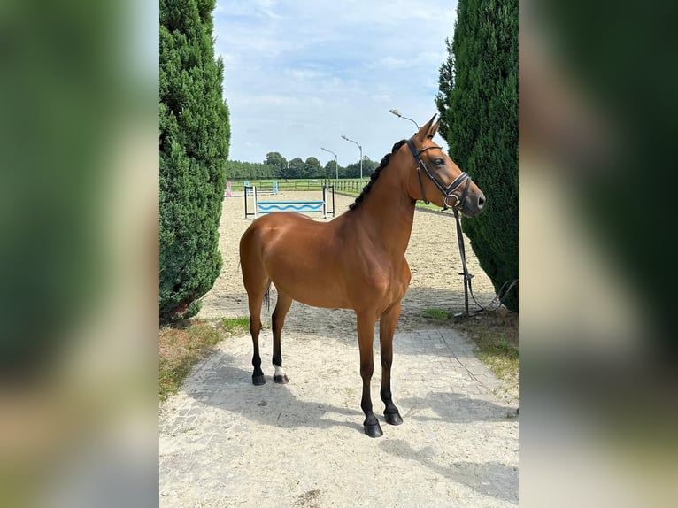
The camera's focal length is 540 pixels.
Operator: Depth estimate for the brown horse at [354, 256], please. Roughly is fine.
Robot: 337 centimeters.
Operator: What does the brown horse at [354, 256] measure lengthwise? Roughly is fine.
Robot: 189 centimeters.
